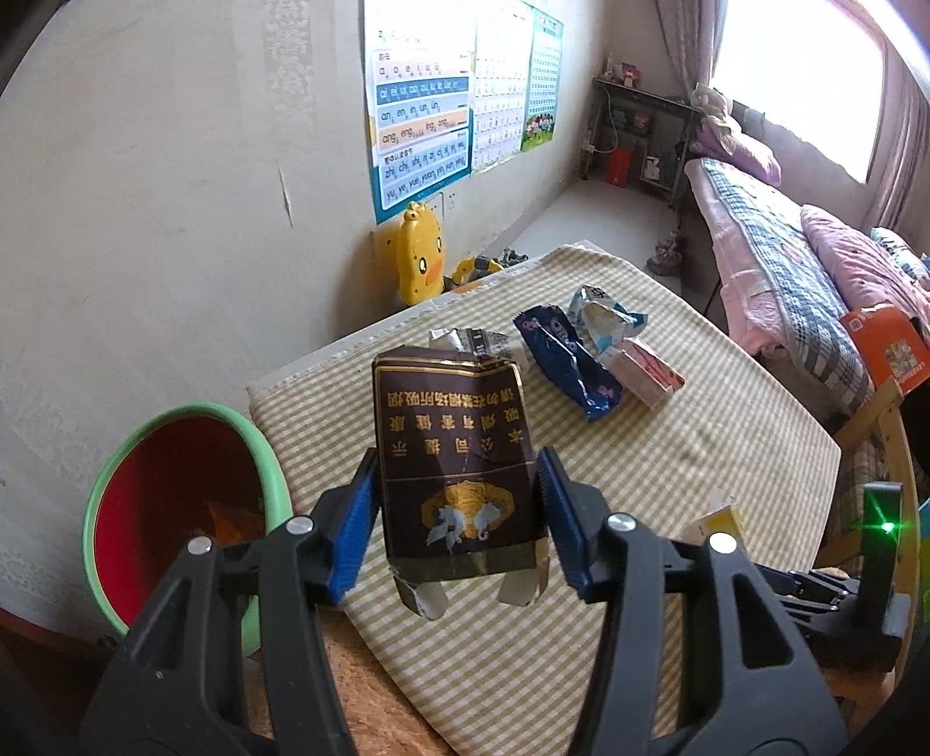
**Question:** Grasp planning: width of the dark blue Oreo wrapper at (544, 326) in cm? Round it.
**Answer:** I'd say 5 cm.

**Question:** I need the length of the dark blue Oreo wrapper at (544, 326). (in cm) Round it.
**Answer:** Around 12 cm, longest side.

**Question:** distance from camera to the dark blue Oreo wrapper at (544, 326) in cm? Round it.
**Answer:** 33 cm.

